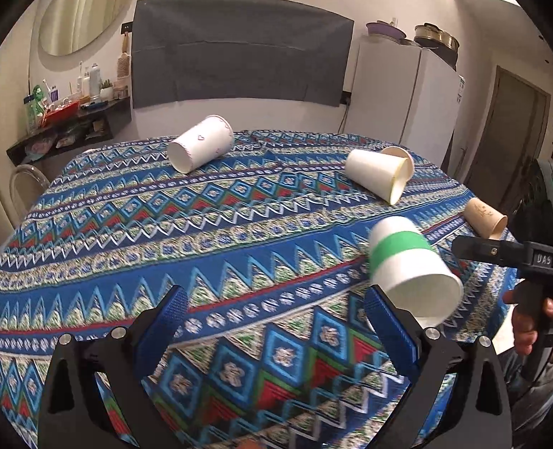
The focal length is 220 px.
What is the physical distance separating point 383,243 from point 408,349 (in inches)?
4.38

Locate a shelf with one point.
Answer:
(78, 118)

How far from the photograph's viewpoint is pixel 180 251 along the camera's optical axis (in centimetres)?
18.8

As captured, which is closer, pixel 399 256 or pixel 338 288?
pixel 399 256

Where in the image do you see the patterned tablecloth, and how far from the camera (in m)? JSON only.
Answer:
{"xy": [204, 243], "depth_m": 0.199}

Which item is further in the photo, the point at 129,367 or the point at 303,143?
the point at 303,143

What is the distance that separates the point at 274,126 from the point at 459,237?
3.826 ft

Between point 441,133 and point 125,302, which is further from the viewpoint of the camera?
point 441,133

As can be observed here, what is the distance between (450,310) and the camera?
11.8cm

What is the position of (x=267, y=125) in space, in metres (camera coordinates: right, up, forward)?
(-0.048, 0.542, 1.126)

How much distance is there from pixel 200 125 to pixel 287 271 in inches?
10.02

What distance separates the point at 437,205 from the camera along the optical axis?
1.134ft

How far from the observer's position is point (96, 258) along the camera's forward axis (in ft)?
0.524

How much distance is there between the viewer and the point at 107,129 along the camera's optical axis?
0.609 m

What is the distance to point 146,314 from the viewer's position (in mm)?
79

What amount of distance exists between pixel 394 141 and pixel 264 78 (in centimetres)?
73.0

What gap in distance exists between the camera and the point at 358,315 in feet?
0.519

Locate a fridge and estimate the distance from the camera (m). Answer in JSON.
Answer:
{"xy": [404, 97], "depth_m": 0.797}

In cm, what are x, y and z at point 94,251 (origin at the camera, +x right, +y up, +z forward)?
(-18.5, -2.7, 16.5)

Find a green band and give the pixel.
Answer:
[399,245]

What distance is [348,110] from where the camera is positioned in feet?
3.914
